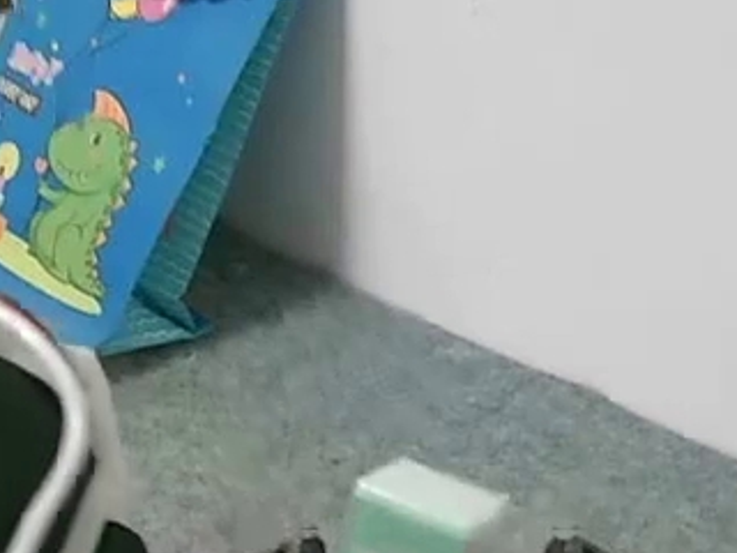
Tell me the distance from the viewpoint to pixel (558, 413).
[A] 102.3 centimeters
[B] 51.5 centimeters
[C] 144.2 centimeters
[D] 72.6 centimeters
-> [B]
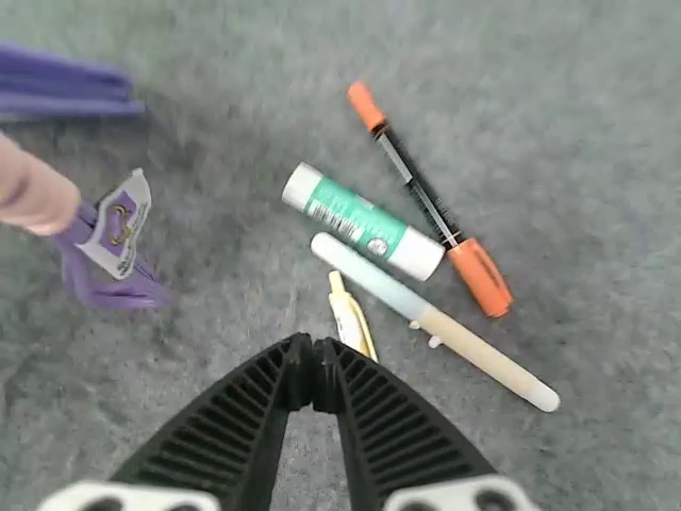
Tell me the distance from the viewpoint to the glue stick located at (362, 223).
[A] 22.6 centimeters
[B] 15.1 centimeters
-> [A]
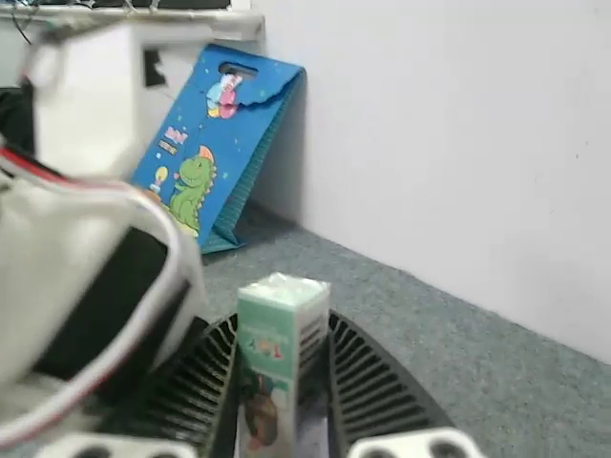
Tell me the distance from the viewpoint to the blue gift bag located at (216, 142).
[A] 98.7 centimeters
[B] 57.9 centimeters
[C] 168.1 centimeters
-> [B]
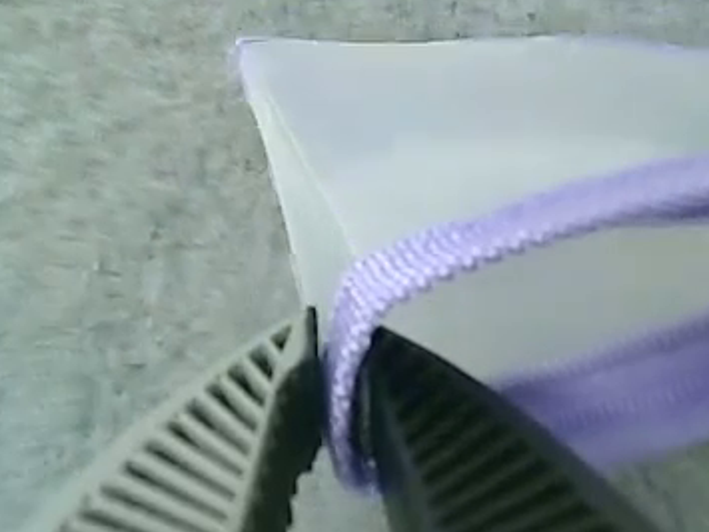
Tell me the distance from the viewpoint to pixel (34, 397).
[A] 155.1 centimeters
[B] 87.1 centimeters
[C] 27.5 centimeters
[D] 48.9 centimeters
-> [C]
